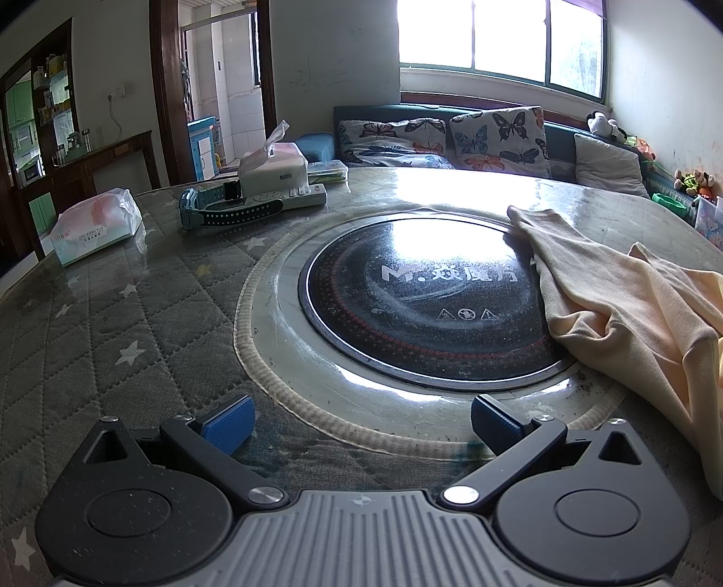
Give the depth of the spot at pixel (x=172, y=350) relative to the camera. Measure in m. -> 0.20 m
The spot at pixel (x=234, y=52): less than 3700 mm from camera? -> yes
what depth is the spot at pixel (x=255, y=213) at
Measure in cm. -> 36 cm
